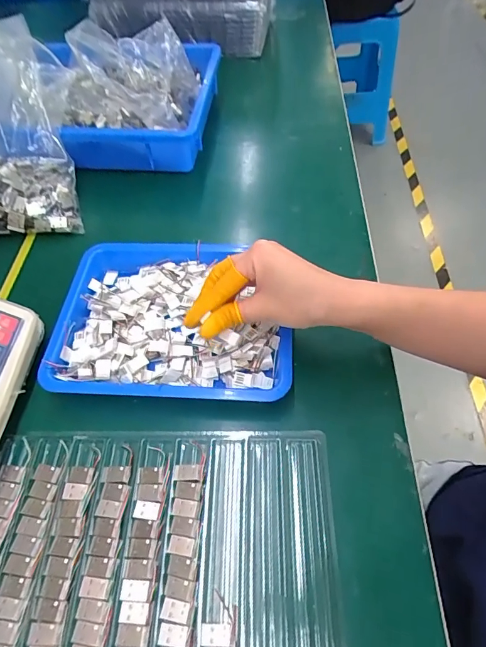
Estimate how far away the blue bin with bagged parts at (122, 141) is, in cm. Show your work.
Edge pixels: (48, 48), (220, 48)
Actual size: about 23.1 cm
Apparent size = 220 - 48 = 172 px
Focal length: about 420 px
Depth = focal length * actual size / apparent size = 420 * 23.1 / 172 = 56.4 cm
